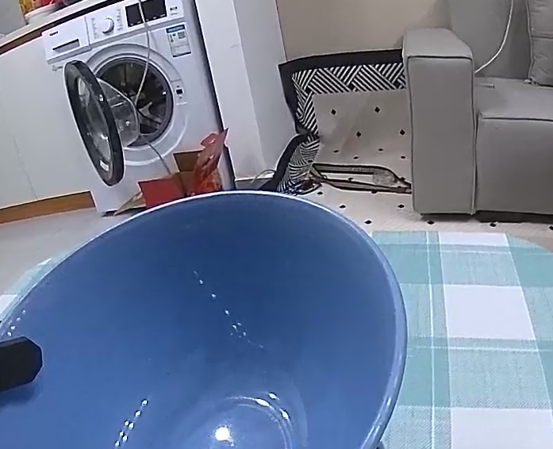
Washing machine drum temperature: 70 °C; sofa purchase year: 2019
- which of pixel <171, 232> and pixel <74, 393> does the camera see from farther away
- Pixel <171, 232>.
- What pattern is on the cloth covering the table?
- It has a checked pattern of pale teal and white.
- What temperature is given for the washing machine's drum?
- 70 °C
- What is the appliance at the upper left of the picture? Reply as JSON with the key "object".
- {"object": "washing machine"}
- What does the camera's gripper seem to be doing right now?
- It seems to be handling or reaching for a bowl on a table.
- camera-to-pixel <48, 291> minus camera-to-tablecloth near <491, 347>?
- Approximately -6.0 inches.
